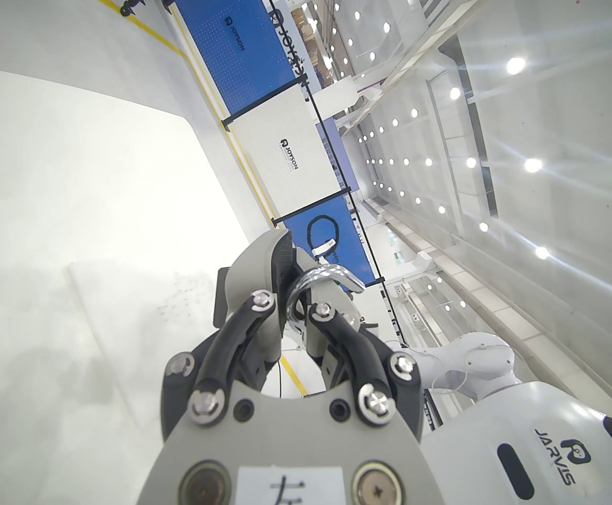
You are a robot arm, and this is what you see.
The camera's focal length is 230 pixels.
The image puts point <119, 234> at a depth of 12.1 inches.
The image puts point <138, 153> at a depth of 15.3 inches.
The image puts point <91, 191> at a depth of 11.3 inches.
The image puts point <460, 62> at a depth of 197.0 inches.
The image puts point <145, 236> at a depth of 13.7 inches.
The image puts point <456, 182> at a depth of 252.1 inches.
The image puts point <508, 215> at a depth of 212.2 inches.
The real-world distance between point <145, 236> and point <138, 153> is approximately 6.4 inches.
